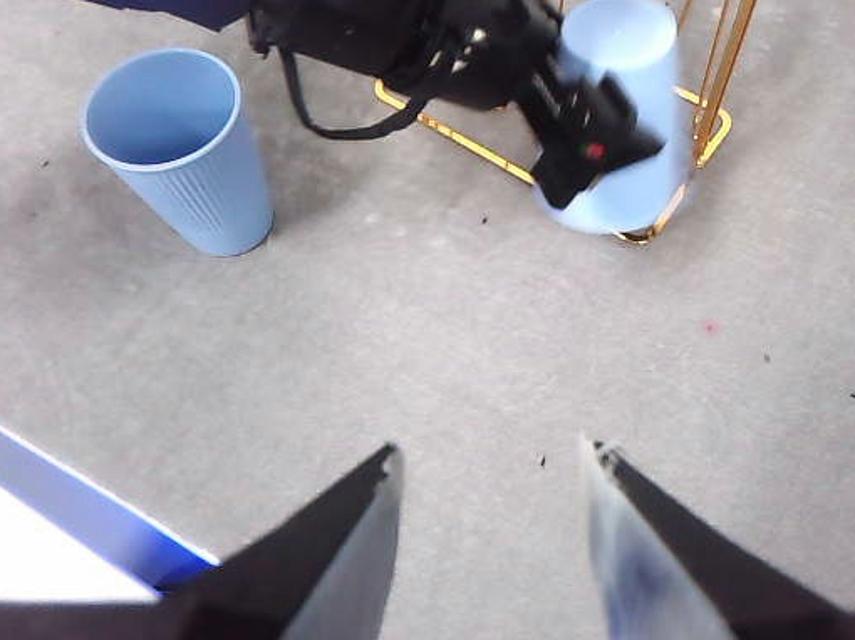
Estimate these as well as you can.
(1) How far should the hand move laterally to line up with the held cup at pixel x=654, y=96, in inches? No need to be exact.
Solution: Something like 3 in to the right.
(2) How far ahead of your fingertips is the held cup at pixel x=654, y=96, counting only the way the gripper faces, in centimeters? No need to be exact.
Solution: It's 25 cm.
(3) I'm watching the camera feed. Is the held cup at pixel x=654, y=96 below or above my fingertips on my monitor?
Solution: In the image, the held cup at pixel x=654, y=96 is above the fingertips.
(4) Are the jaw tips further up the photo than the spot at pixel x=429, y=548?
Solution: Yes.
